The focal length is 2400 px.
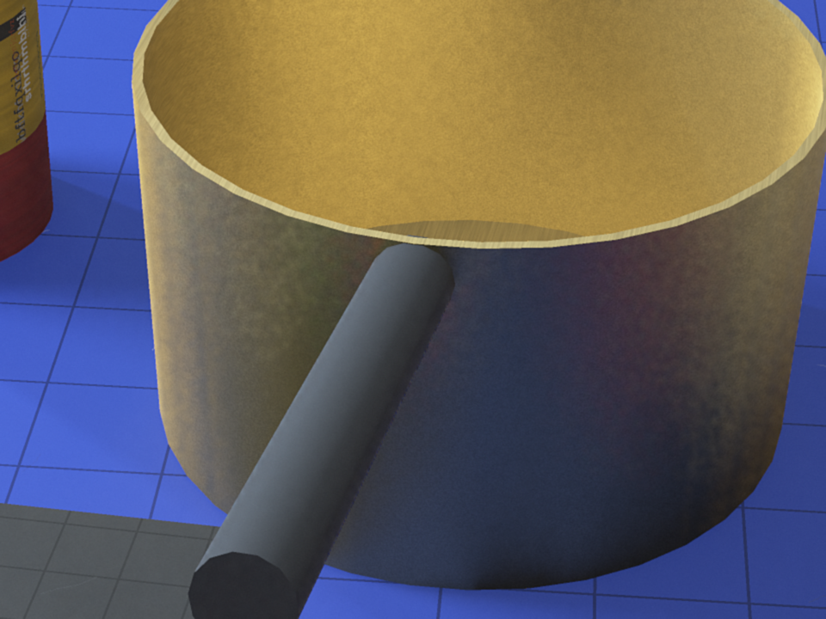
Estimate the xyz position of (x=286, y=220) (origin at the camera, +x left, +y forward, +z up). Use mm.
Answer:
(32, 617, 23)

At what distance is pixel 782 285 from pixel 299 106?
0.191 meters

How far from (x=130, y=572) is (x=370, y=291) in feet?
0.465

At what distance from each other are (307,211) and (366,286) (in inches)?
8.84

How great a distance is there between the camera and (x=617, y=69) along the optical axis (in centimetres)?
78.2

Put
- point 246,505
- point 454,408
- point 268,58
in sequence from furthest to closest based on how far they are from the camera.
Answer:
point 268,58, point 454,408, point 246,505

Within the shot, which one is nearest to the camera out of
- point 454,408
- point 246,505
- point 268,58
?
point 246,505

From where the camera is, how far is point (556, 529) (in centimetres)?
66.1

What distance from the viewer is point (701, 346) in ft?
2.120

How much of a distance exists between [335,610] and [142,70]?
16.2 cm

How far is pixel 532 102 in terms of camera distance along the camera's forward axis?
31.51 inches

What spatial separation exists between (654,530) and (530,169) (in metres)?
0.178

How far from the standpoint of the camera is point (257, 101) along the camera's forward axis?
77.0cm

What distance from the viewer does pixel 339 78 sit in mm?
787

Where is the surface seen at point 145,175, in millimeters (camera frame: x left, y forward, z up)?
(75, 672, 37)

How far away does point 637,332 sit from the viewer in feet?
2.067

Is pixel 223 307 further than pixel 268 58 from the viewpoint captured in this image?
No

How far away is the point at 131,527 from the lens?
0.692m

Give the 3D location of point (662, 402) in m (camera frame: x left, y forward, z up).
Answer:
(-0.067, 0.649, -0.025)

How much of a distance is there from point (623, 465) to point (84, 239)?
24.6 cm

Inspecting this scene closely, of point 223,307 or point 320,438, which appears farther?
point 223,307

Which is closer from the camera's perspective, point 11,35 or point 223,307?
point 223,307

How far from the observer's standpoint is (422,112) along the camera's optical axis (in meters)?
0.804
